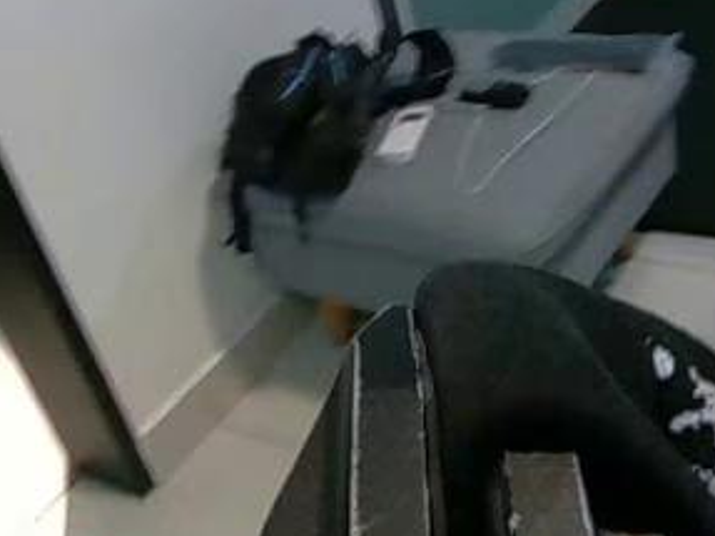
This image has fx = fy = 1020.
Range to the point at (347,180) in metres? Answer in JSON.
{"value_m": 1.23}
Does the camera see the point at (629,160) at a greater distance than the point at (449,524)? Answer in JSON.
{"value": true}
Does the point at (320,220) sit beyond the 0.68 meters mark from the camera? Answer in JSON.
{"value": true}
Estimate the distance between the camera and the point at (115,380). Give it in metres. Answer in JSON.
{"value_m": 1.27}
